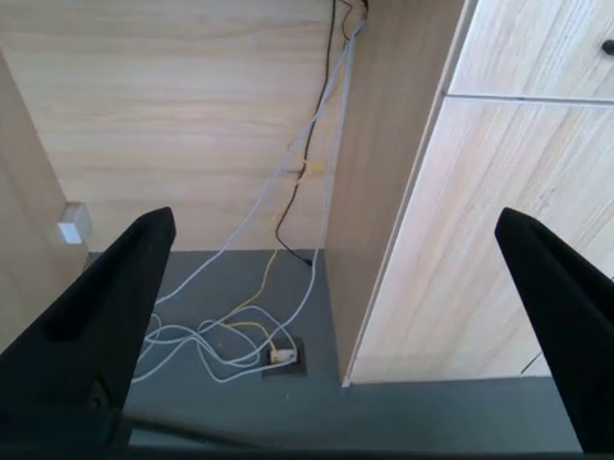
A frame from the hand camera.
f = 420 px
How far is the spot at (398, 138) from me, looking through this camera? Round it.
63 centimetres
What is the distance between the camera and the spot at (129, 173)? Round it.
115 centimetres
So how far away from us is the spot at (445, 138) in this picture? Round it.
53 centimetres
